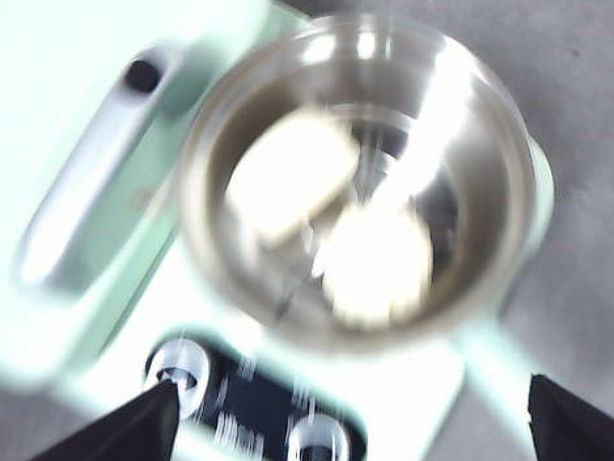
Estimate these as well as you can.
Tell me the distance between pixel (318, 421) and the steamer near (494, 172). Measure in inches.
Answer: Roughly 6.3 inches.
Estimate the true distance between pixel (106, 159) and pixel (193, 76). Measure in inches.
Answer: About 2.1 inches, straight-line.
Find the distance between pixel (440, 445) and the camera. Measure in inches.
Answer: It's roughly 14.3 inches from the lens.
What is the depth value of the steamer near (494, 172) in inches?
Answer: Depth: 9.8 inches.
